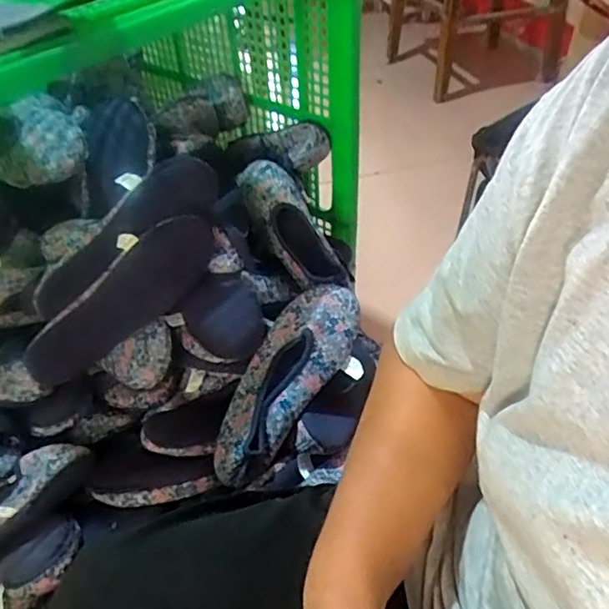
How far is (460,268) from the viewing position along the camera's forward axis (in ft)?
1.18

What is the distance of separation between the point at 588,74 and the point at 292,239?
612 mm

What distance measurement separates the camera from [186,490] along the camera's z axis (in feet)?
2.24

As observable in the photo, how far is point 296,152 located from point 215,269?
0.802 feet

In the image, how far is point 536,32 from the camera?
2043 millimetres

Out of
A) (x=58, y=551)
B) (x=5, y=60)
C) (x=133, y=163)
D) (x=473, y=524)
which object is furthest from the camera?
(x=133, y=163)

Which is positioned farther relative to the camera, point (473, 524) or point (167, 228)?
point (167, 228)

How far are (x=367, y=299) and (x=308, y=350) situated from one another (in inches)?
47.98

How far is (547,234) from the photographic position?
29.0 cm

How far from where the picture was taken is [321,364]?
2.290ft

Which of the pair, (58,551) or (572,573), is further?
(58,551)

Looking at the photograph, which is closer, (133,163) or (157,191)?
(157,191)

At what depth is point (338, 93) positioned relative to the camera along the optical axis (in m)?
0.85

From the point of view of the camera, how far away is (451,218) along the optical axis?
6.940ft

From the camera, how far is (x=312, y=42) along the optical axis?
2.727 ft

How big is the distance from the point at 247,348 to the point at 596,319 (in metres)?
0.51

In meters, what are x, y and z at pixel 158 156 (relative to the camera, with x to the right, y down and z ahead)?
(-0.215, -0.219, 0.884)

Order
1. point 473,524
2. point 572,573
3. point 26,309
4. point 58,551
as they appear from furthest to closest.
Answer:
point 26,309 → point 58,551 → point 473,524 → point 572,573

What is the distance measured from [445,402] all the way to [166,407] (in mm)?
447

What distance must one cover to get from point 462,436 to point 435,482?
0.04m

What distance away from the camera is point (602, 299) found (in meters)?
0.27

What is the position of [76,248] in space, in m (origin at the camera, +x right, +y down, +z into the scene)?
(-0.285, -0.070, 0.747)

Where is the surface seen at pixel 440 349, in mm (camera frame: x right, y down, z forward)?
(89, 30, 389)
